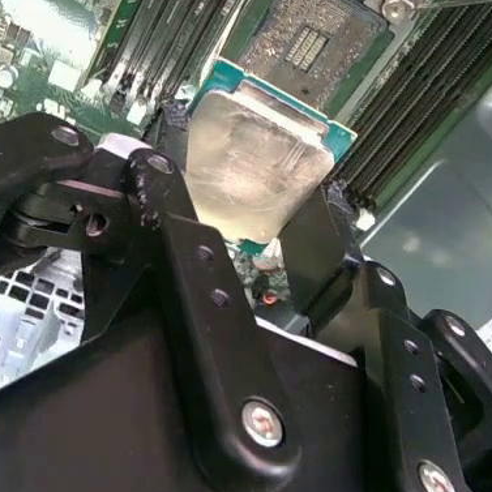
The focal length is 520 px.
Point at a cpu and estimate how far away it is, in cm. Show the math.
Position in the image: (255, 152)
Opposite edges: (188, 126), (308, 195)
Span in pixels = √((308 − 188)² + (195 − 126)²) = 138 px
Physical span ≈ 4.0 cm
Depth = focal length × physical span / span in pixels = 520 × 4.0 / 138 = 15.1 cm
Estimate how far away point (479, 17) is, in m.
0.234
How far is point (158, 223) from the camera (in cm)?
9.1
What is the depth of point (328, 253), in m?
0.132
